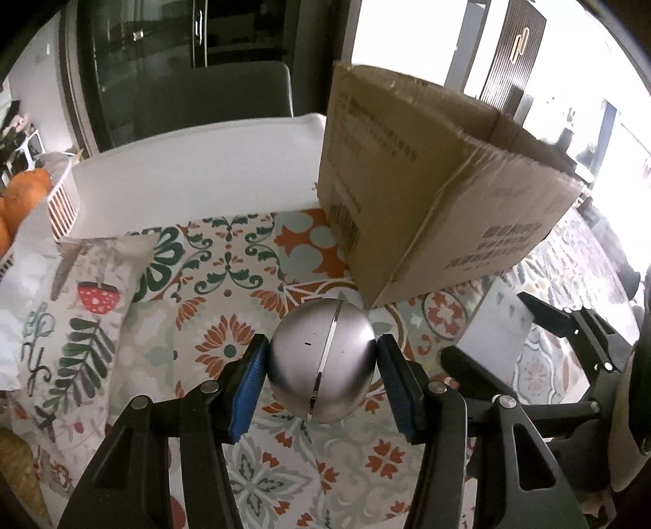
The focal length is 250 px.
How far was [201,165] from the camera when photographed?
29.8 centimetres

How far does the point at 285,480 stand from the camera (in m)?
0.12

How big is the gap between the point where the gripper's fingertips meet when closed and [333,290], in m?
0.08

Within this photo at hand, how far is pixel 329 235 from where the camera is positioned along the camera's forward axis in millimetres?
242

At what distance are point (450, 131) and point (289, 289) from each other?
0.16m

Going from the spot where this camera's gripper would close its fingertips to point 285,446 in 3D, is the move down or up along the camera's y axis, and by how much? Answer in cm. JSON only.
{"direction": "down", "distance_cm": 7.6}

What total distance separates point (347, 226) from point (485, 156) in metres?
0.13

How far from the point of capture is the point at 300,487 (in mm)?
119

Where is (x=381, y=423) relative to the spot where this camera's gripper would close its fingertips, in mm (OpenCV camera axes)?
(41, 68, 19)

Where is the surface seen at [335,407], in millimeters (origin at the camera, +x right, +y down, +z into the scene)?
(6, 59, 103)

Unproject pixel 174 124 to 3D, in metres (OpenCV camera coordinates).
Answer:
(-0.316, -0.326, 0.391)

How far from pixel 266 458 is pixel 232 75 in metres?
0.61

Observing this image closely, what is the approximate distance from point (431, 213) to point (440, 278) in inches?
3.75

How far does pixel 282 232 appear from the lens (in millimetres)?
238

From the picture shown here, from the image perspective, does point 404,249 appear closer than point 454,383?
Yes

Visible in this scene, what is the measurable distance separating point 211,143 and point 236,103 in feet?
0.50

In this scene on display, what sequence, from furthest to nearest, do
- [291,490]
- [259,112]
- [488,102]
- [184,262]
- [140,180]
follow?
[488,102] → [259,112] → [140,180] → [184,262] → [291,490]

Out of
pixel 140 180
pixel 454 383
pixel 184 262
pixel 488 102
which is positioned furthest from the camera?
pixel 488 102

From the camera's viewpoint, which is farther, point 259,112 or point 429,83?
point 259,112

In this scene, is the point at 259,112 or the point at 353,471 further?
the point at 259,112

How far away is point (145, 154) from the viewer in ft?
1.04

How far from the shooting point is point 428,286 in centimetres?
19.4

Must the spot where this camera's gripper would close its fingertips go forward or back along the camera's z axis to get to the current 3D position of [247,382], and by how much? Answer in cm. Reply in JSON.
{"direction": "back", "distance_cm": 4.7}

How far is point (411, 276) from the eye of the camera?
0.16m

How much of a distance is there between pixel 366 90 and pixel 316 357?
0.15m

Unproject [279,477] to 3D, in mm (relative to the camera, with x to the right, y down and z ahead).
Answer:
(-28, 130, 121)

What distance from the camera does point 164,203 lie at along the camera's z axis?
248 mm
